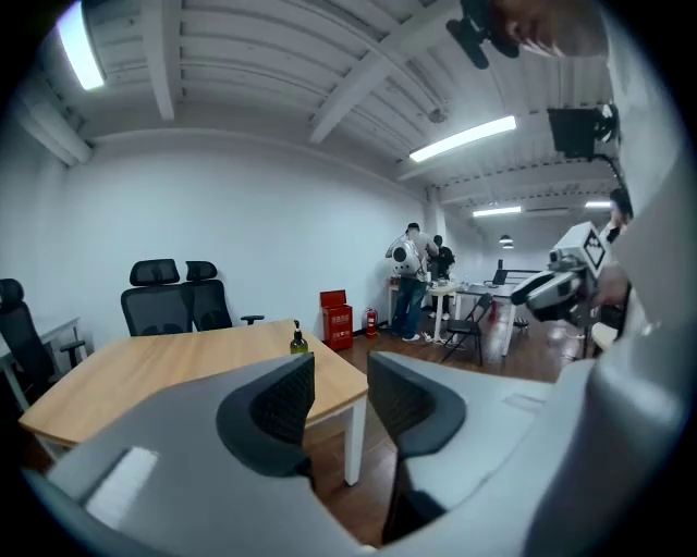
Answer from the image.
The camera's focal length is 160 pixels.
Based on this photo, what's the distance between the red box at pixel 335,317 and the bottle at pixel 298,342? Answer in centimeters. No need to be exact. About 123 cm
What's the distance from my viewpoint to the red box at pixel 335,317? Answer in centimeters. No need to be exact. About 164 cm
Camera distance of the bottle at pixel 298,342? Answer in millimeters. About 439 mm
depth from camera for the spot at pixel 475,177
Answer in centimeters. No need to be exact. About 219 cm
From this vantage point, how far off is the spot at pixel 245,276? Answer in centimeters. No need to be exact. About 124 cm
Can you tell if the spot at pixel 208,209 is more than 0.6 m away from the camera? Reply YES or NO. YES
